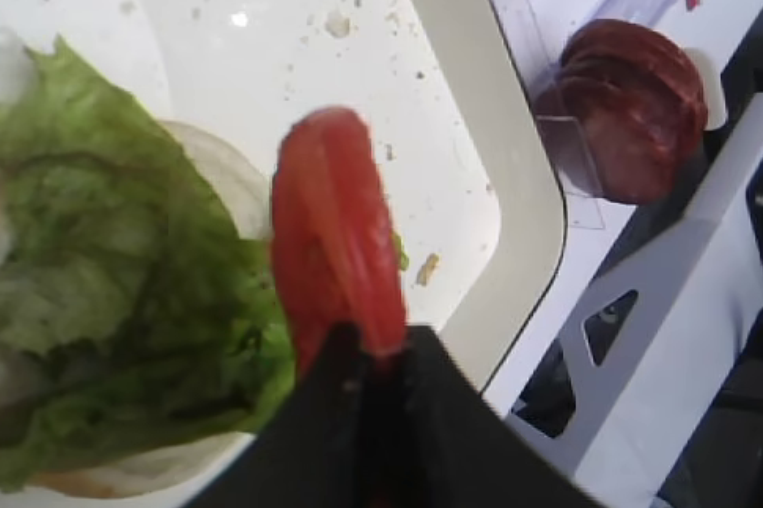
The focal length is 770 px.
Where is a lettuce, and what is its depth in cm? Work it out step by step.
Pixel: (95, 288)
Endpoints: (35, 81), (129, 455)
Size in pixels = √((129 - 35)² + (455 - 81)²) = 386 px
Real size ≈ 8.1 cm
Distance from the camera = focal length · real size / size in pixels = 770 · 8.1 / 386 = 16.2 cm
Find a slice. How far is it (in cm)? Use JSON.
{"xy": [332, 241], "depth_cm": 11.2}
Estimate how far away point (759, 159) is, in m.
0.437
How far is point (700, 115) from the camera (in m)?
0.285
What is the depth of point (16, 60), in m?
0.170
